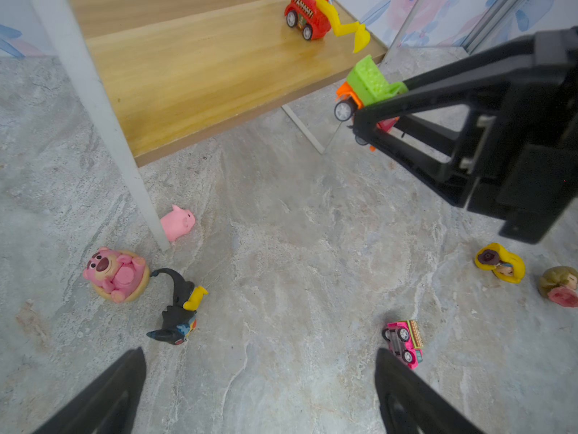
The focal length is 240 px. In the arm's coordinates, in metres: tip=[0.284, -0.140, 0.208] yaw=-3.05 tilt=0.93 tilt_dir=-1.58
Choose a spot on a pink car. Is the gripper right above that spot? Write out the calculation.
Pink car: at (401, 333)
Where the gripper would land: (230, 355)
Gap right in the picture ≈ 0.194 m
Gap up in the picture ≈ 0.018 m
Picture right, in the arm's axes = (cos(yaw), sin(yaw)) = (cos(-3.05), sin(-3.05)) = (-0.996, -0.091)
Picture up, in the arm's axes = (-sin(yaw), cos(yaw)) = (0.091, -0.996)
Move = gap right × picture right + gap up × picture up = 0.194 × (-0.996, -0.091) + 0.018 × (0.091, -0.996) = (-0.192, -0.036) m
New position = tip + move = (0.284, -0.140) + (-0.192, -0.036) = (0.092, -0.176) m
Distance to move = √((-0.192)² + (-0.036)²) = 0.195 m
Lined up (within 0.02 m)? 0.195 ≥ 0.02, so no
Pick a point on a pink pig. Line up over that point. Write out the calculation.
Pink pig: at (177, 222)
Where the gripper would land: (230, 355)
Gap right in the picture ≈ -0.070 m
Gap up in the picture ≈ 0.135 m
Picture right, in the arm's axes = (cos(yaw), sin(yaw)) = (cos(-3.05), sin(-3.05)) = (-0.996, -0.091)
Picture up, in the arm's axes = (-sin(yaw), cos(yaw)) = (0.091, -0.996)
Move = gap right × picture right + gap up × picture up = -0.070 × (-0.996, -0.091) + 0.135 × (0.091, -0.996) = (0.082, -0.128) m
New position = tip + move = (0.284, -0.140) + (0.082, -0.128) = (0.366, -0.268) m
Distance to move = √(0.082² + (-0.128)²) = 0.152 m
Lined up before the move (within 0.02 m)? 0.152 ≥ 0.02, so no
